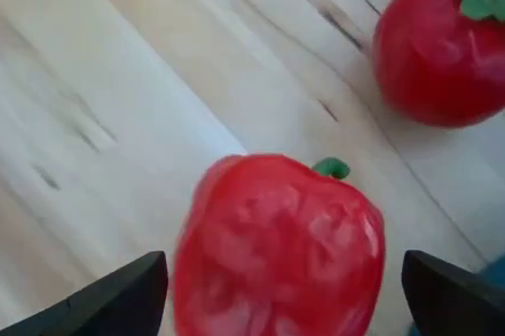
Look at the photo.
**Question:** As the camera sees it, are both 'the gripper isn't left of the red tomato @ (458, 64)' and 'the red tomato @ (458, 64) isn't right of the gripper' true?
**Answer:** no

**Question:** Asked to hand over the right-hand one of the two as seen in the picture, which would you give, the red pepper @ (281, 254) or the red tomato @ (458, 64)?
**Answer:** the red tomato

